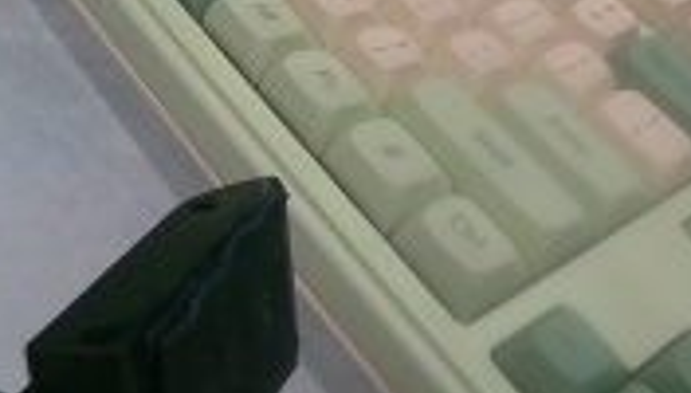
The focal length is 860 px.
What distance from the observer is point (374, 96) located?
0.19m

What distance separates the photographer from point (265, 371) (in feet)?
0.31

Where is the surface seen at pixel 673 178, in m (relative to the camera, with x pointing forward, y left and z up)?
(0.180, -0.072, 0.004)

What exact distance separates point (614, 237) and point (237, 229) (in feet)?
0.34

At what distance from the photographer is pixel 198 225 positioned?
3.55 inches

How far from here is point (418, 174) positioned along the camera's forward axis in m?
0.17

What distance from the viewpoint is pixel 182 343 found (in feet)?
0.24

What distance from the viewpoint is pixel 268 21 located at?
19.3 centimetres

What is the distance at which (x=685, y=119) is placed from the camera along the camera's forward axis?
18.9 centimetres

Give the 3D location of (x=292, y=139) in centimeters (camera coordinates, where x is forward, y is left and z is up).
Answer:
(18.1, 1.0, 1.2)

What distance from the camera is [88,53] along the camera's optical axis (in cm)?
21.9

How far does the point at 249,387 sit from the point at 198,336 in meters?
0.01

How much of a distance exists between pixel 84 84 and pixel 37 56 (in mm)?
13

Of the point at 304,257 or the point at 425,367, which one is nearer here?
the point at 425,367

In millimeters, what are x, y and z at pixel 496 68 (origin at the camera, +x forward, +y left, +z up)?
(192, -35, 29)

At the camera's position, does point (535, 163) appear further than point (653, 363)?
Yes

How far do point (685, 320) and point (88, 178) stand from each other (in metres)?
0.13

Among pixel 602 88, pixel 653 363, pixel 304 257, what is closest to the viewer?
pixel 653 363

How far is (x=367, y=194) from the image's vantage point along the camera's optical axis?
0.557 ft

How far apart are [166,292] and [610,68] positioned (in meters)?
0.15

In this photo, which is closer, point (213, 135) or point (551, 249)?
point (551, 249)

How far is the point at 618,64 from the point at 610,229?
0.164ft

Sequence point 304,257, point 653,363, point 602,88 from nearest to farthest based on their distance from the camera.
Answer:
point 653,363
point 304,257
point 602,88
